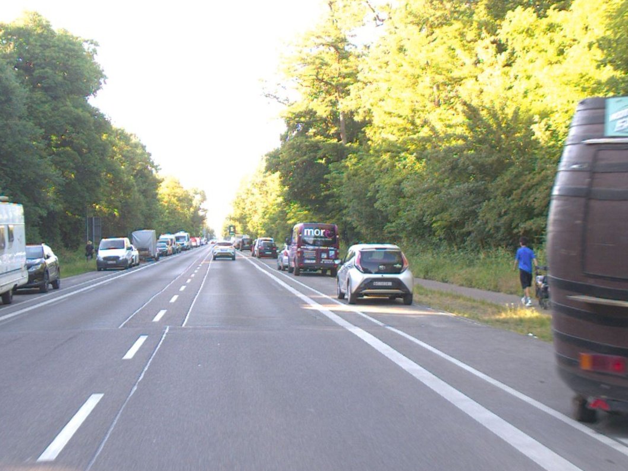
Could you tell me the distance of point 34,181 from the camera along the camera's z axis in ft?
207

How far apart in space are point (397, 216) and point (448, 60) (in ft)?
27.2

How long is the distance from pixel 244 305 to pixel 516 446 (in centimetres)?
1595

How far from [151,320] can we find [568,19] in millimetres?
22888

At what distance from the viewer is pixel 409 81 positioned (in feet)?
160

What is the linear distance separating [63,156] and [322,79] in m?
20.7

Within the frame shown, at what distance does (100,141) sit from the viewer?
2893 inches

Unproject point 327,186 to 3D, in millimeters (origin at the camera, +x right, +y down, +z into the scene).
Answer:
(1135, -3830, 79160)

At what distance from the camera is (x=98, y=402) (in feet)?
29.8

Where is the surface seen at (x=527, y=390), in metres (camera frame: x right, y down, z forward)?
(2.22, 1.55, 10.23)

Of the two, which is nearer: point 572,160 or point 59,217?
point 572,160

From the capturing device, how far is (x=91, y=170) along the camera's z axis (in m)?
74.2

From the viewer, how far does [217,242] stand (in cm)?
7638

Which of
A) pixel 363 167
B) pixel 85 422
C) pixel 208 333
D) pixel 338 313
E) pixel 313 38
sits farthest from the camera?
pixel 313 38

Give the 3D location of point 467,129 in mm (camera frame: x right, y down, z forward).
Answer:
(5967, -3942, 38058)

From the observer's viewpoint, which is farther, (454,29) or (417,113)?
(454,29)

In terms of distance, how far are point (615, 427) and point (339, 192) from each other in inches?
2382

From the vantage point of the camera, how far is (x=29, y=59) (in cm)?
7188

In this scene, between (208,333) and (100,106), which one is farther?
(100,106)

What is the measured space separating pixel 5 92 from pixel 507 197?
125 ft

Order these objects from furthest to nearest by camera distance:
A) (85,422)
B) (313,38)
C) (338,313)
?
(313,38) > (338,313) > (85,422)

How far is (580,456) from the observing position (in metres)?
7.14

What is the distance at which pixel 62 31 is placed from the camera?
75.9 m
